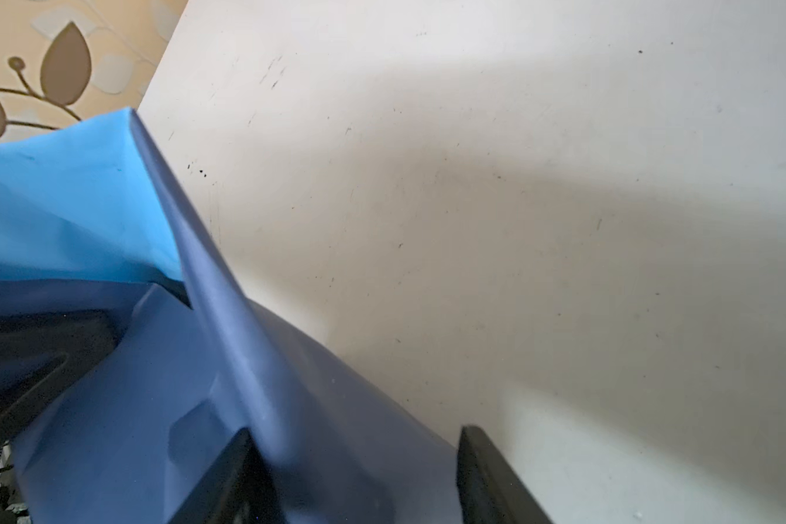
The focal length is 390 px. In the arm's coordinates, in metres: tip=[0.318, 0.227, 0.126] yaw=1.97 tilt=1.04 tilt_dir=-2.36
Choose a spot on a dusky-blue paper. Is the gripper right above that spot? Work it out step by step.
Dusky-blue paper: pixel (56, 223)
Spot straight below the gripper: (489, 439)
Error right in the image ≈ -0.088 m
Error up in the image ≈ 0.062 m
Image right, in the arm's axes = (cos(yaw), sin(yaw)) = (cos(1.97), sin(1.97)) = (-0.389, 0.921)
Image up, in the arm's axes = (-sin(yaw), cos(yaw)) = (-0.921, -0.389)
Move = error right · image right + error up · image up = -0.088 · (-0.389, 0.921) + 0.062 · (-0.921, -0.389) = (-0.023, -0.105) m
Target = tip + move = (0.318, 0.227) + (-0.023, -0.105) = (0.295, 0.122) m
Length of the move = √((-0.023)² + (-0.105)²) = 0.107 m
Lined up (within 0.02 m)? 0.107 ≥ 0.02, so no
